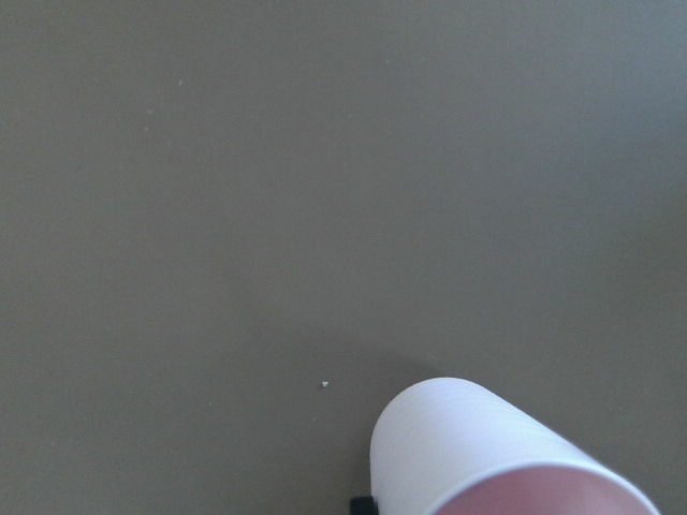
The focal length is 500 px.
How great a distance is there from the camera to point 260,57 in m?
0.26

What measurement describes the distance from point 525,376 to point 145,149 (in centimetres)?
22.3

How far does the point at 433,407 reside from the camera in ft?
0.69

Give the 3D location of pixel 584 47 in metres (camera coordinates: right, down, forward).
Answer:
(0.132, -0.117, 0.274)

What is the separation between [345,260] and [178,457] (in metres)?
0.12

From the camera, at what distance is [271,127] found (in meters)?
0.26

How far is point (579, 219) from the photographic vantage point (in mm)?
265

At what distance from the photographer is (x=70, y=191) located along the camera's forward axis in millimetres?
244

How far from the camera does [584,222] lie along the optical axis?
10.42 inches

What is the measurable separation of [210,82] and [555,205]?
19.0 centimetres

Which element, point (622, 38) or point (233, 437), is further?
point (622, 38)

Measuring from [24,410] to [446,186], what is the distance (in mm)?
232

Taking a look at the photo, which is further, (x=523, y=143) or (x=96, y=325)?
(x=523, y=143)

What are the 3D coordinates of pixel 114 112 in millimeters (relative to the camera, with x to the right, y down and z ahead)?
(-115, -74, 249)

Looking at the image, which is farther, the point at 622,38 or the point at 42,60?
the point at 622,38

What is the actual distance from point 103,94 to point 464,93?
0.607ft

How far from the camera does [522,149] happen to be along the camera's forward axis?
10.46 inches

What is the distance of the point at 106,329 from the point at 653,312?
27.8 centimetres

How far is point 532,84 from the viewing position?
270mm

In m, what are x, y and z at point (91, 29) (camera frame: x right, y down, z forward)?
(-0.128, -0.117, 0.252)

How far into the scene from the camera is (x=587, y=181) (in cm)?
26.7
